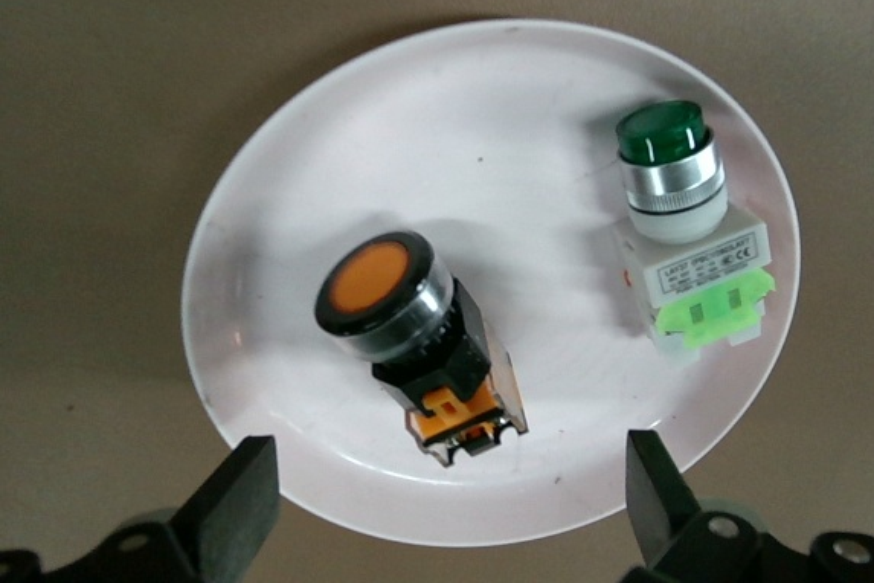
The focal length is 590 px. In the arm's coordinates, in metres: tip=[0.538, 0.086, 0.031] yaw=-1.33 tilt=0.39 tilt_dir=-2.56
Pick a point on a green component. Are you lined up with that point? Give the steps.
Green component: pixel (687, 232)
Where the gripper would land: (454, 434)
Gap right in the image ≈ 0.067 m
Gap up in the image ≈ 0.054 m
Image right, in the arm's axes = (cos(yaw), sin(yaw)) = (cos(-1.33), sin(-1.33)) = (0.238, -0.971)
Image up, in the arm's axes = (-sin(yaw), cos(yaw)) = (0.971, 0.238)
Move = gap right × image right + gap up × image up = 0.067 × (0.238, -0.971) + 0.054 × (0.971, 0.238) = (0.068, -0.052) m
Target = tip + move = (0.538, 0.086) + (0.068, -0.052) = (0.606, 0.034) m
Distance to move = √(0.068² + (-0.052)²) = 0.086 m
Lined up (within 0.02 m)? 0.086 ≥ 0.02, so no
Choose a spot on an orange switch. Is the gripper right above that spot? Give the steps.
Orange switch: pixel (404, 307)
Where the gripper would land: (454, 434)
Gap right in the image ≈ -0.010 m
Gap up in the image ≈ 0.046 m
Image right, in the arm's axes = (cos(yaw), sin(yaw)) = (cos(-1.33), sin(-1.33)) = (0.238, -0.971)
Image up, in the arm's axes = (-sin(yaw), cos(yaw)) = (0.971, 0.238)
Move = gap right × image right + gap up × image up = -0.010 × (0.238, -0.971) + 0.046 × (0.971, 0.238) = (0.042, 0.021) m
Target = tip + move = (0.538, 0.086) + (0.042, 0.021) = (0.580, 0.107) m
Distance to move = √(0.042² + 0.021²) = 0.047 m
Lined up (within 0.02 m)? 0.047 ≥ 0.02, so no
